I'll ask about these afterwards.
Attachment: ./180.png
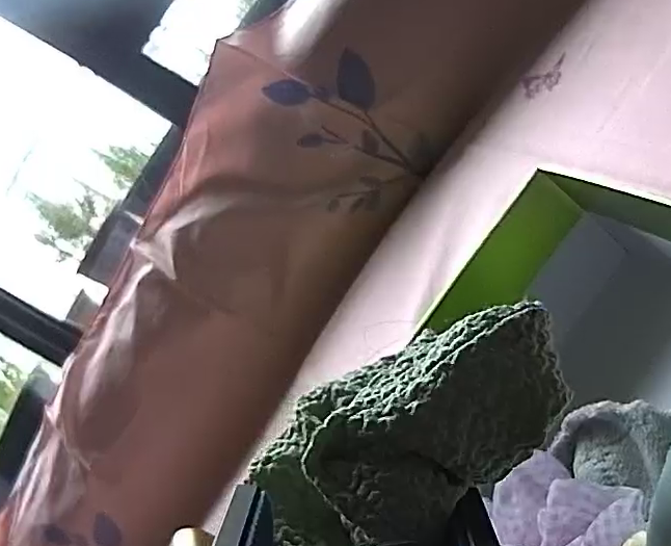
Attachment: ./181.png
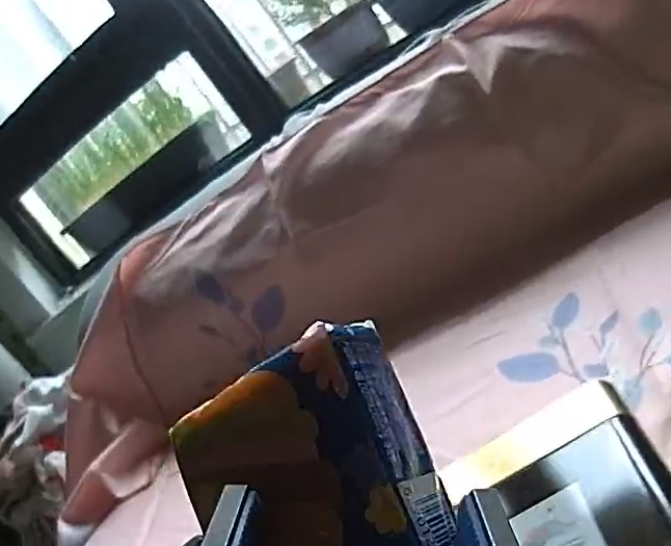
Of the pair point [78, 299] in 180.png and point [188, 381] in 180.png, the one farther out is point [78, 299] in 180.png.
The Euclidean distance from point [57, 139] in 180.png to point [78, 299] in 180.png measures thirty-seven centimetres.
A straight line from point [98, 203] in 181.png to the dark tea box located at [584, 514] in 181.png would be one hundred forty-six centimetres long.
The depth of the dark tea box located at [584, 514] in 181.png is eighteen centimetres.
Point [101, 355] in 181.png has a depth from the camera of seventy-six centimetres.
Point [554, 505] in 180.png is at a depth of nineteen centimetres.
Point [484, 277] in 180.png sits twenty-nine centimetres from the camera.
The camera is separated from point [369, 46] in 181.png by one hundred thirty-two centimetres.
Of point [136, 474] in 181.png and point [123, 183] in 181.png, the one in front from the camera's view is point [136, 474] in 181.png.
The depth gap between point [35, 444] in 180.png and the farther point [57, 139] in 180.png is fifty-two centimetres.
